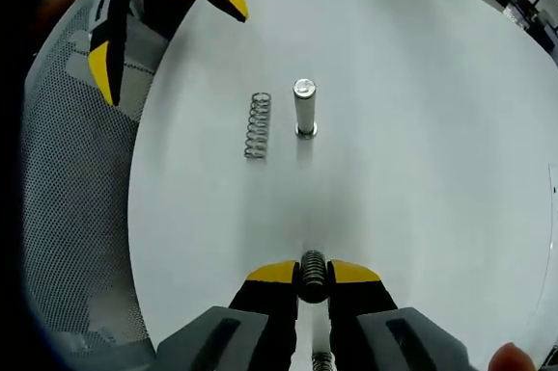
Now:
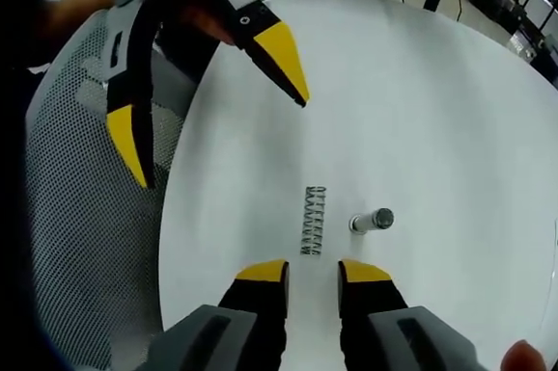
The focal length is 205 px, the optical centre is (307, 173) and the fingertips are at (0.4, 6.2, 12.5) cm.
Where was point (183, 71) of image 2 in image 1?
[156, 31]
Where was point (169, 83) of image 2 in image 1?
[143, 43]
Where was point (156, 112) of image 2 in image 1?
[131, 71]
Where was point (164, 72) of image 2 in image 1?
[139, 35]
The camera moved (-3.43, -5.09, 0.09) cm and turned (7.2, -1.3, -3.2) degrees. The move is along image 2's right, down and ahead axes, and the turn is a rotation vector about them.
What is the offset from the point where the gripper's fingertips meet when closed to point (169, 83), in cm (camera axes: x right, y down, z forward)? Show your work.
Same point in image 1: (143, 43)
Lens distortion: too large to triangulate
Depth ≈ 18.4 cm
Right of the camera ≈ -16.2 cm
Down from the camera ≈ -10.6 cm
Offset = (right, down, depth) - fingertips = (-16.2, -10.6, 18.4) - (0.4, 6.2, 12.5) = (-16.6, -16.8, 5.9) cm
Between the fingers? no
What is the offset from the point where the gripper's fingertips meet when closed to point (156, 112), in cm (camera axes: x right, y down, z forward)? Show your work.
Same point in image 1: (131, 71)
Lens distortion: too large to triangulate
Depth ≈ 18.4 cm
Right of the camera ≈ -17.5 cm
Down from the camera ≈ -7.2 cm
Offset = (right, down, depth) - fingertips = (-17.5, -7.2, 18.4) - (0.4, 6.2, 12.5) = (-17.9, -13.4, 5.9) cm
Between the fingers? no
